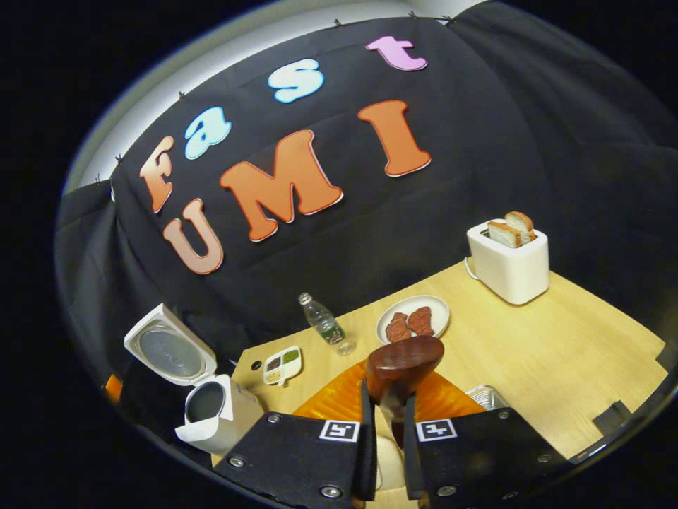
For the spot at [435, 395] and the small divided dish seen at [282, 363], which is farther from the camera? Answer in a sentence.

Looking at the spot at [435, 395] and the small divided dish seen at [282, 363], the one further back is the small divided dish seen at [282, 363].

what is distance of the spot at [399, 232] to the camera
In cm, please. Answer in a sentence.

Measured from the camera, the spot at [399, 232] is 75.8 cm away.

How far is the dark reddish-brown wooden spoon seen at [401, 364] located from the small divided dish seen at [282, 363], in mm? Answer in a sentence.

The dark reddish-brown wooden spoon seen at [401, 364] and the small divided dish seen at [282, 363] sit about 719 mm from each other.

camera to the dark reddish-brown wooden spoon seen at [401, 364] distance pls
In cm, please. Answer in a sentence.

Looking through the camera, the dark reddish-brown wooden spoon seen at [401, 364] is about 7.9 cm away.

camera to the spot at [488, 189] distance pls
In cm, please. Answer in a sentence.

The spot at [488, 189] lies at roughly 67.2 cm from the camera.

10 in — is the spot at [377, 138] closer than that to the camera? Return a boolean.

False

